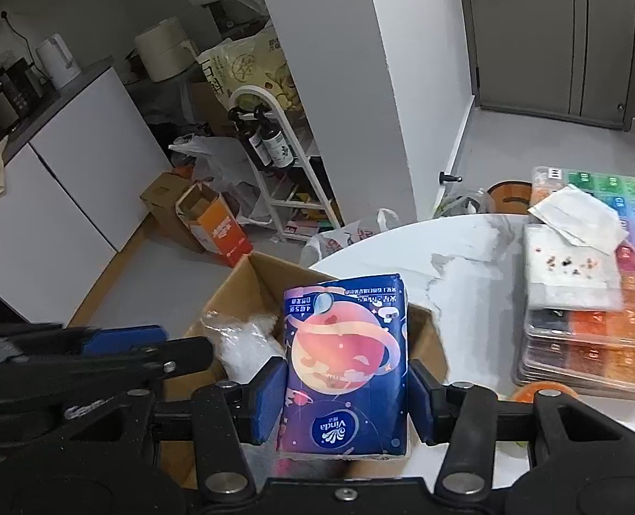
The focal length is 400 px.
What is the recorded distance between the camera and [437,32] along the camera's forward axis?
3.569 ft

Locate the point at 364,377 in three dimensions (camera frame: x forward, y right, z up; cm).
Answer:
(13.0, 1.5, -4.0)

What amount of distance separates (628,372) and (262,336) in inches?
10.78

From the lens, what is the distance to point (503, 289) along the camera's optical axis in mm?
342

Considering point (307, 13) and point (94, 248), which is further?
point (94, 248)

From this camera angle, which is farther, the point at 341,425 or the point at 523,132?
the point at 523,132

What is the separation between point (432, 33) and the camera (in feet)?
3.41

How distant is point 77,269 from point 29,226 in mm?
296

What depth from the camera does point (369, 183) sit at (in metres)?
1.10

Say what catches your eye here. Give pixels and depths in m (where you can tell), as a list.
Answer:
- bag [243,351]: 0.288 m
- round white table [470,248]: 0.382 m
- blue tissue pack [346,367]: 0.134 m
- box [237,291]: 0.308 m
- orange burger-shaped toy [524,395]

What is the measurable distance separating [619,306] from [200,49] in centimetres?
212.9

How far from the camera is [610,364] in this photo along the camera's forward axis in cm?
22.6

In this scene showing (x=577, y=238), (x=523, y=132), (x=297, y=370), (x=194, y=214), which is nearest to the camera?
(x=297, y=370)

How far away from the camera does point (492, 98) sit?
164.9 cm

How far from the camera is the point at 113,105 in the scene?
57.38 inches

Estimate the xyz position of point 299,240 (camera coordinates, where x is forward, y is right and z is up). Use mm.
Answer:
(1441, -66, 60)

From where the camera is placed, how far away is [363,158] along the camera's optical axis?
103.8cm

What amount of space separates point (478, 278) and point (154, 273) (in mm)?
1500
